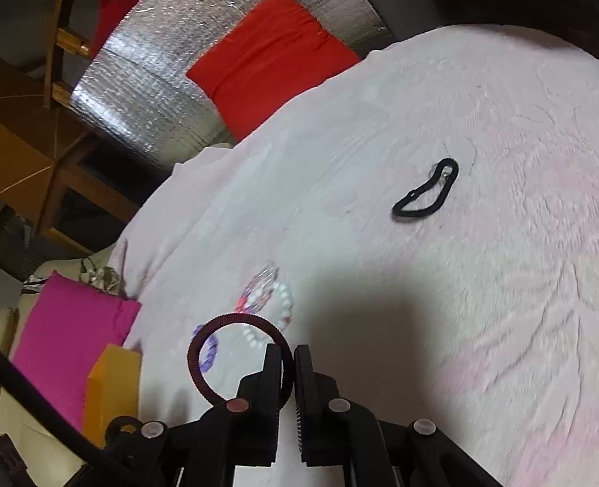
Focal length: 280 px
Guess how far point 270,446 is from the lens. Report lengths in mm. 62
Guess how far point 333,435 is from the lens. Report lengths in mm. 65
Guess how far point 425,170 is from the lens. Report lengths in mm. 216
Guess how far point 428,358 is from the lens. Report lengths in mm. 138
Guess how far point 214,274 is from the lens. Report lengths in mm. 352
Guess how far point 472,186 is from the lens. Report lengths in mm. 179
